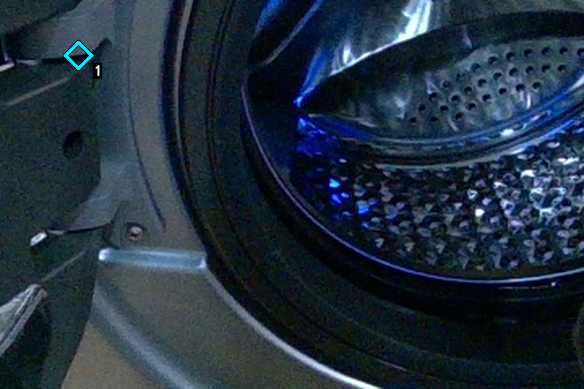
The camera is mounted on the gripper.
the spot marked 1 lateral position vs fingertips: Left: 7.3 cm.
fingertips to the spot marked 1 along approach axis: 15.4 cm.
